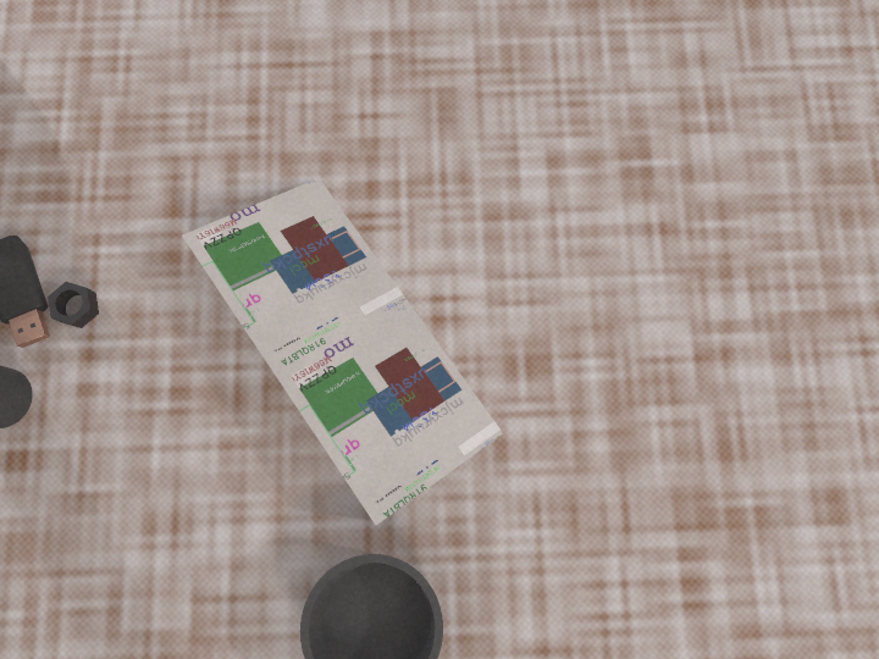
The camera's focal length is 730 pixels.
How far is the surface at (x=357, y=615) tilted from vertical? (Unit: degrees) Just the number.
90

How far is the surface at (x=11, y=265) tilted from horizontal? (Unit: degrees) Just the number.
0

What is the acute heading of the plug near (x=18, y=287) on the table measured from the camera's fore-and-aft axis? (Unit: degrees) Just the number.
25

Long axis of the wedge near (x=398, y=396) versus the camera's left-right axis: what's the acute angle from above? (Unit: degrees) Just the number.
55

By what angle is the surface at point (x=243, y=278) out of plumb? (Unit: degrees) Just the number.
68

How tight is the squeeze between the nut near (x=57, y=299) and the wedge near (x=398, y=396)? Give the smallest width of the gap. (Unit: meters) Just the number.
0.05

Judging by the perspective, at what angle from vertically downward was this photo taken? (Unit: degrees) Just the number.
12

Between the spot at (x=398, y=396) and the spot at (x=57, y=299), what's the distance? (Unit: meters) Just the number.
0.15

